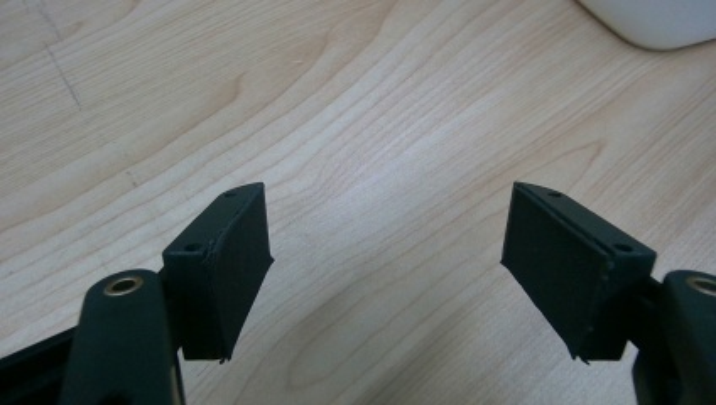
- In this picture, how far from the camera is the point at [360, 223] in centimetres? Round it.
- 14 centimeters
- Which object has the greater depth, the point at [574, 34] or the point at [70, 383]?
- The point at [574, 34]
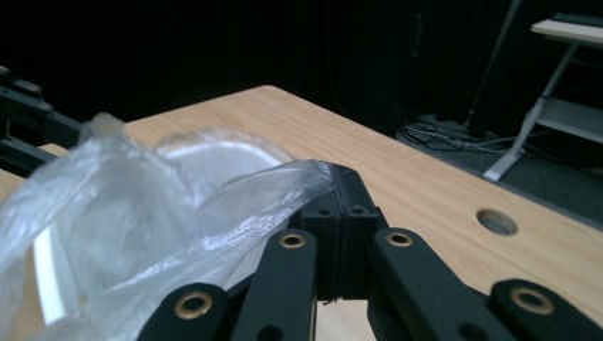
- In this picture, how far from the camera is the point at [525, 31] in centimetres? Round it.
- 172 centimeters
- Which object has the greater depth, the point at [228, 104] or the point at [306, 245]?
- The point at [228, 104]
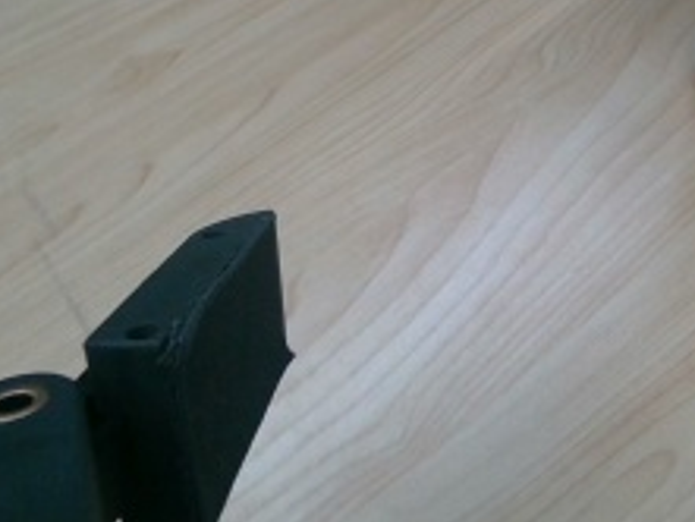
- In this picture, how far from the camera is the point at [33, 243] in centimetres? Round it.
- 30 centimeters
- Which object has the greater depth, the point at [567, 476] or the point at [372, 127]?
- The point at [372, 127]
